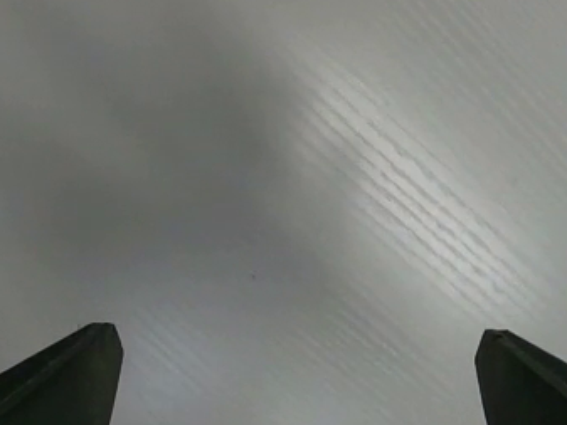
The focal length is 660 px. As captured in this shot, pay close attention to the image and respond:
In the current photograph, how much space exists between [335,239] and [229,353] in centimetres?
6.8

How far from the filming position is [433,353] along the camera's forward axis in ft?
0.941

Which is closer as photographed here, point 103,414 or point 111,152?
point 103,414

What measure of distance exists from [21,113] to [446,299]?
0.633ft

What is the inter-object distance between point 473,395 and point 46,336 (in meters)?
0.189

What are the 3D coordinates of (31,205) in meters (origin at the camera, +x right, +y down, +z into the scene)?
(-0.104, -0.003, 0.276)

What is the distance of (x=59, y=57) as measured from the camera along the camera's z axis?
0.269 meters

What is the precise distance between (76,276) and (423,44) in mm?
172

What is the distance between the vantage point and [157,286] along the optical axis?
28.2cm

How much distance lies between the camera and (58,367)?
11.7 cm

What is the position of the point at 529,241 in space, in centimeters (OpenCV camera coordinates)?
(10.6, 1.2, 28.1)

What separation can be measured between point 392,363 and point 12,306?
0.543 feet

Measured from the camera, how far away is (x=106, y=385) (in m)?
0.143

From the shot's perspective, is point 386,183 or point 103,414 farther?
point 386,183

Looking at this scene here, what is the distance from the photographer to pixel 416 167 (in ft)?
0.905

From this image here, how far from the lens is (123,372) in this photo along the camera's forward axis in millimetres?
286

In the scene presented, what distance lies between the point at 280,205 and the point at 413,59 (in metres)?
0.080

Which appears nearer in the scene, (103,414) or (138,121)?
(103,414)

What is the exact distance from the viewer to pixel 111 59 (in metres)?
0.269

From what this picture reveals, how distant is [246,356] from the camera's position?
0.939 ft

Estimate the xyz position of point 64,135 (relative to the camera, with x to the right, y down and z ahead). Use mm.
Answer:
(-88, -31, 273)
